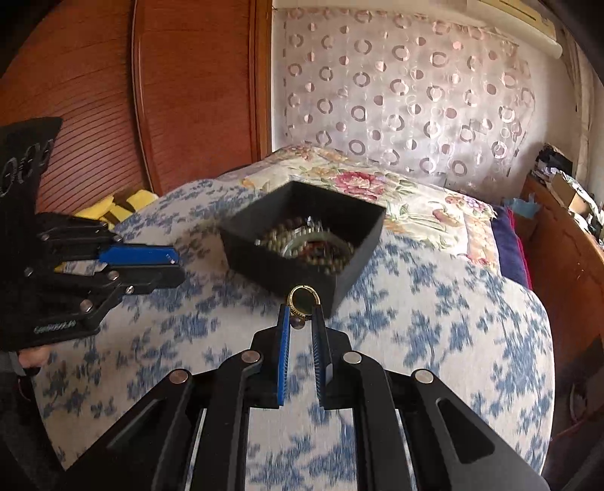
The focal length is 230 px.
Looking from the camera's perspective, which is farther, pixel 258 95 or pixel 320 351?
pixel 258 95

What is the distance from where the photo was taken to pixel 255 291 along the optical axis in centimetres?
22.8

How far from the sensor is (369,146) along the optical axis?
185.8 cm

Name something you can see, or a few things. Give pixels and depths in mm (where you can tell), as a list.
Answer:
- wooden headboard (189, 94): 765 mm
- gold ring (304, 298)
- black open box (264, 264): 203 mm

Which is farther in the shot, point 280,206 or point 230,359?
point 280,206

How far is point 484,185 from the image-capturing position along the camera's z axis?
4.856 feet

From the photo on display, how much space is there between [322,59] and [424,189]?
1513 mm

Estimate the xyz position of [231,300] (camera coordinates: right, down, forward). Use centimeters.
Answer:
(-6.8, 4.4, 21.9)

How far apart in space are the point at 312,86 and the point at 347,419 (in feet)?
7.554

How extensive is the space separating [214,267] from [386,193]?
39.03 inches

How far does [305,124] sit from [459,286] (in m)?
2.201

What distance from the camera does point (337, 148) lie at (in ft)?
6.588

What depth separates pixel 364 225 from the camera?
0.258 metres

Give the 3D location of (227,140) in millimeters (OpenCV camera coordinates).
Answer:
(-398, -615, 1103)

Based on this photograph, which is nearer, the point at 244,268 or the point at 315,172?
the point at 244,268

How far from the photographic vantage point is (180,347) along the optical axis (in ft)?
0.575

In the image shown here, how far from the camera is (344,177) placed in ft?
3.804

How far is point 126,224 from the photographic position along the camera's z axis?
0.329 meters
